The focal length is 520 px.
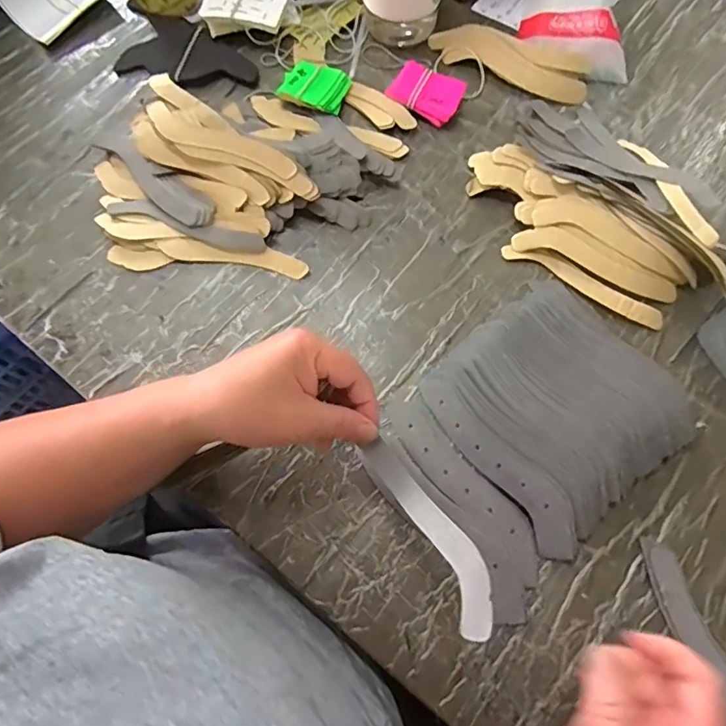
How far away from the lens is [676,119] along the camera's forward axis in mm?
506

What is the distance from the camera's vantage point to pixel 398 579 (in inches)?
14.84

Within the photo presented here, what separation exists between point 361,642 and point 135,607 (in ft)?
0.549

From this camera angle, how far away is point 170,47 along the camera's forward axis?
551 mm

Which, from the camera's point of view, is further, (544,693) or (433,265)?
(433,265)

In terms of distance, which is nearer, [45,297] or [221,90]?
[45,297]

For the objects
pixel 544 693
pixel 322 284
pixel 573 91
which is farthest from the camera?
pixel 573 91

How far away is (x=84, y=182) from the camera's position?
50.7 centimetres

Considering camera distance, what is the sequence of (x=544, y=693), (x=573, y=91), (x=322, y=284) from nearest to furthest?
(x=544, y=693) → (x=322, y=284) → (x=573, y=91)

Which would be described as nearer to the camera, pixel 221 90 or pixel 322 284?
pixel 322 284

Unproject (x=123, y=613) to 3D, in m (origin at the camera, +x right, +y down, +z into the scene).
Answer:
(-0.114, 0.119, 0.257)

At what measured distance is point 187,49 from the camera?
0.548m

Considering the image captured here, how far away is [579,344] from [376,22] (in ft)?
1.359

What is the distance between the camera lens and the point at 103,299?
46.4 cm

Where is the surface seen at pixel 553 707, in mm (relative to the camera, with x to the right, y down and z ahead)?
(127, 227, 345)

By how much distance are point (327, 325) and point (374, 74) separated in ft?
0.951

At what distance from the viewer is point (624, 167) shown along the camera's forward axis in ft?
1.557

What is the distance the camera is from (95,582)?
266 millimetres

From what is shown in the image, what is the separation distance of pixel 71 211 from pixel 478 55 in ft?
1.413

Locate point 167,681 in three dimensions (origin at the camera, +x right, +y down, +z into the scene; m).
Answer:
(-0.088, 0.143, 0.242)

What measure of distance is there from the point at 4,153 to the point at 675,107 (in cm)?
67.2

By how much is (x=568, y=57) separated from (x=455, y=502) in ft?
1.495

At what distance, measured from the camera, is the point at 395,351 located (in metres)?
0.438
